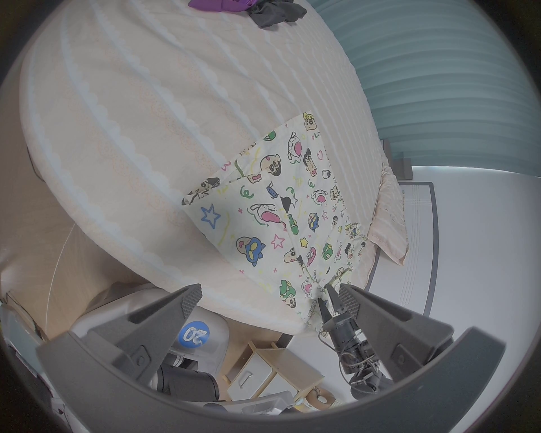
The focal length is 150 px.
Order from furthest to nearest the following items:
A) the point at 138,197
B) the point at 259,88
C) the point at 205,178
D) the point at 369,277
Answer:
the point at 369,277, the point at 259,88, the point at 205,178, the point at 138,197

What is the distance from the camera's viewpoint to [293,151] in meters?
0.265

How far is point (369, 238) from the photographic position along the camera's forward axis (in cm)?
70.8

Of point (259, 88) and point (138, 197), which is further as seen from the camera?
point (259, 88)

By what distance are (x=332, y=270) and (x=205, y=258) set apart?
14.93 inches

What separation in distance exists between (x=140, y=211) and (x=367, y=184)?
813 mm

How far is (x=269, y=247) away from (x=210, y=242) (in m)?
0.098

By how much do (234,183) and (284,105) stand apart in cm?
20.3

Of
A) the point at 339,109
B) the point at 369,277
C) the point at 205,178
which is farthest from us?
the point at 369,277

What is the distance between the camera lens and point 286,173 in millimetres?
252

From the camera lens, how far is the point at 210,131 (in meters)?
0.170

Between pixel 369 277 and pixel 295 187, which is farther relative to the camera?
pixel 369 277

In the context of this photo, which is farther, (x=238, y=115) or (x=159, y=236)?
(x=238, y=115)

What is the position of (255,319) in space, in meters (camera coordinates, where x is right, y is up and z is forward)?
(-0.030, -0.204, 0.252)

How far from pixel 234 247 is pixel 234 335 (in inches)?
32.26

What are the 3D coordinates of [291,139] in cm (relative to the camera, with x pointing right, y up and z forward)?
(4.0, 14.8, 26.0)

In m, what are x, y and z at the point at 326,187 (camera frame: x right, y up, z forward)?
(0.145, 0.074, 0.358)

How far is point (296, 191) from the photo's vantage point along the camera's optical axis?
284mm

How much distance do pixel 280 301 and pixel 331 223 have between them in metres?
0.237

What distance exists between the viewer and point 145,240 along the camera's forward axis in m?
0.133

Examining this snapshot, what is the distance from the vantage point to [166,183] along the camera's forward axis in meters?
0.143

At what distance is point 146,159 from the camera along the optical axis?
0.411 feet

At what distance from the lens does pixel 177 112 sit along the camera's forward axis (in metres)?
0.138
